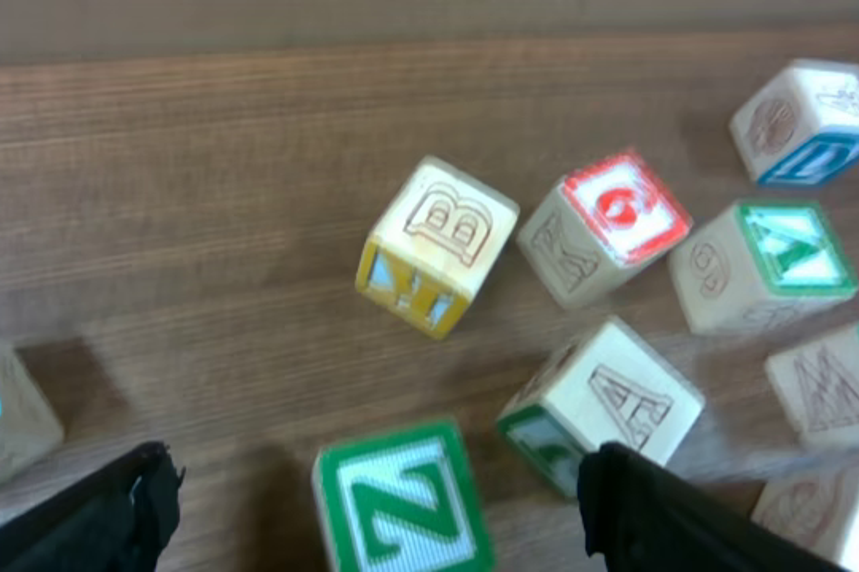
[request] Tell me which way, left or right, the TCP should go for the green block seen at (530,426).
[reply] right
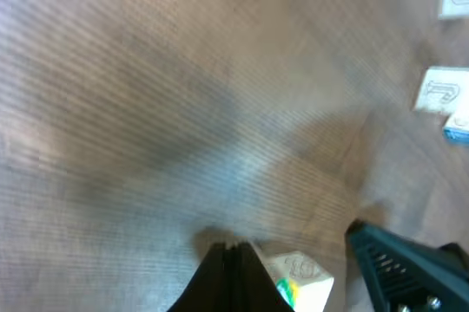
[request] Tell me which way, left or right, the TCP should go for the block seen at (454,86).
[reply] right
